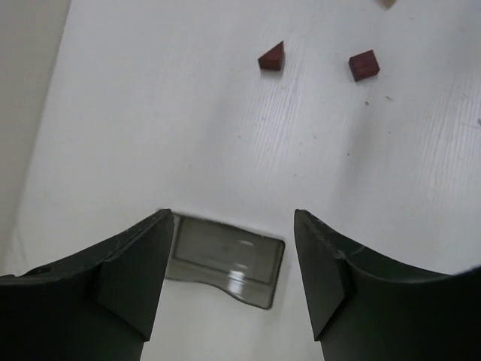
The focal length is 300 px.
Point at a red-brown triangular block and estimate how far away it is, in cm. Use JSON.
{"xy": [271, 60], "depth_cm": 37.9}
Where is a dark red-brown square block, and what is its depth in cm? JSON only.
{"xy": [363, 64], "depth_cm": 37.1}
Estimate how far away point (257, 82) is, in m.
0.411
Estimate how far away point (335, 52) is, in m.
0.393
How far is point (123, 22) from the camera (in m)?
0.457
